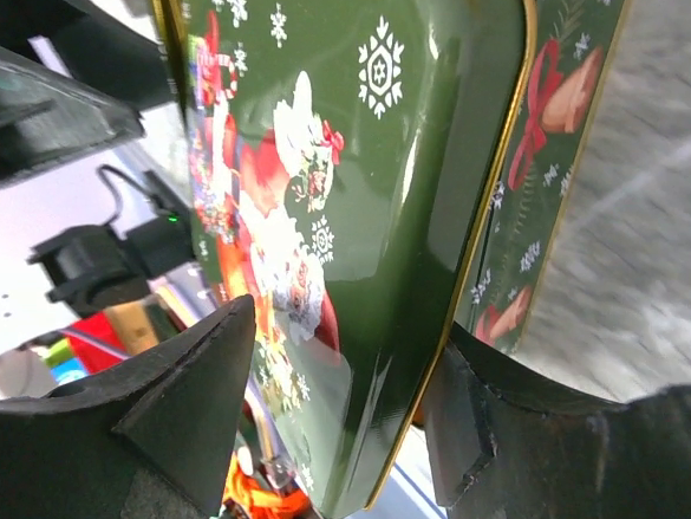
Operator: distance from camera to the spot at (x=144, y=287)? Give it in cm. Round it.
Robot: 50
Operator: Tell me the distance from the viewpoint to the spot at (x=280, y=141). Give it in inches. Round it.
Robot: 5
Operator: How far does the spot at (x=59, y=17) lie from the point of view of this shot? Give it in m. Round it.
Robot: 0.23
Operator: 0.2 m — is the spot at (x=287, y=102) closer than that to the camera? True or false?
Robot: true
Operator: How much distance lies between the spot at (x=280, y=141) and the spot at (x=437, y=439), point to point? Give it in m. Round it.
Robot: 0.08
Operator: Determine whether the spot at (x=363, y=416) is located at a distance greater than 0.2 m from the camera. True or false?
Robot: false
